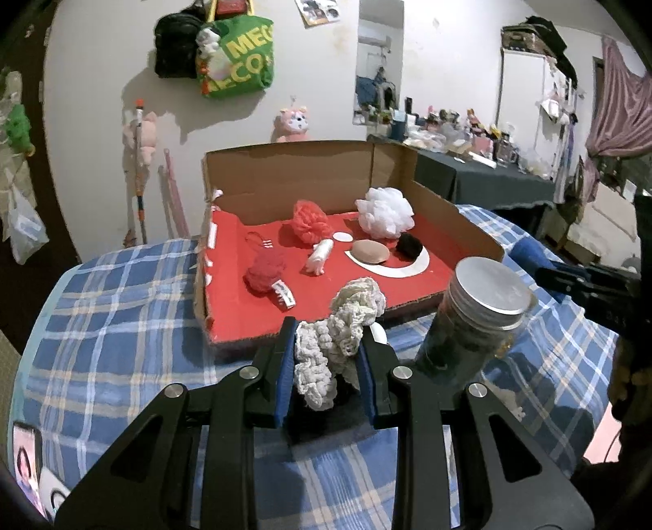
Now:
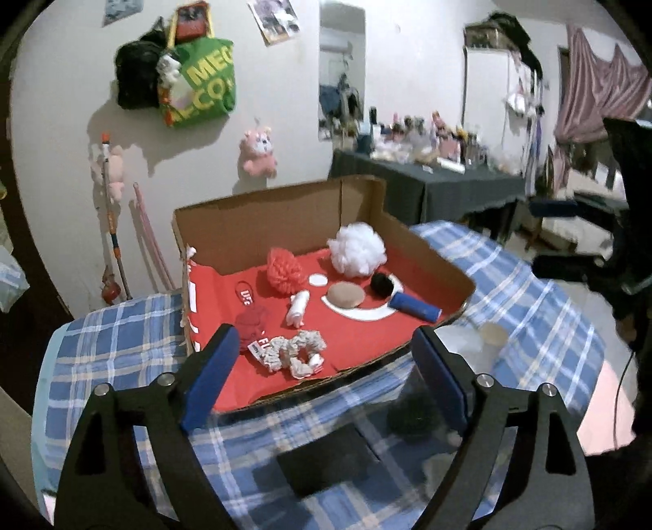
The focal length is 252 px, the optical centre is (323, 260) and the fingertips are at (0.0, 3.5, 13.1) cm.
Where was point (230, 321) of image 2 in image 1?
[248, 264]
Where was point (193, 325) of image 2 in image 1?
[208, 259]
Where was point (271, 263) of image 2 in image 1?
[297, 211]
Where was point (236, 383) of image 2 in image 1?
[245, 320]
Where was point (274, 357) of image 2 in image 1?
[290, 297]
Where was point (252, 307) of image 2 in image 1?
[274, 251]
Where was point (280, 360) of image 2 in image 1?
[295, 300]
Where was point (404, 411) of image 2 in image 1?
[427, 364]
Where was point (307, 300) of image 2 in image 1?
[331, 249]
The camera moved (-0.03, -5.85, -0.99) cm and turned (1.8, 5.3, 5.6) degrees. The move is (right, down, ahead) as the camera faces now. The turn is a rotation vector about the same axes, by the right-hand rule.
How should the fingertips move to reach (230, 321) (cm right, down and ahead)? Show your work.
Match in image 1: (248, 264)
Lens distortion: too large to triangulate
Depth by eye ≈ 32.2 cm
Right of the camera ≈ -12.9 cm
Down from the camera ≈ 8.4 cm
From the fingertips = (right, down, depth) − fingertips = (-12.9, 8.4, 32.2) − (0.0, 3.5, 13.1) = (-12.9, 4.9, 19.1) cm
Is that point where the fingertips would close? no
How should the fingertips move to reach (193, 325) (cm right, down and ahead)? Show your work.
Match in image 1: (208, 259)
Lens distortion: too large to triangulate
Depth by eye ≈ 27.1 cm
Right of the camera ≈ -15.9 cm
Down from the camera ≈ 8.0 cm
From the fingertips = (right, down, depth) − fingertips = (-15.9, 8.0, 27.1) − (0.0, 3.5, 13.1) = (-15.9, 4.5, 14.0) cm
Is that point where the fingertips would close? no
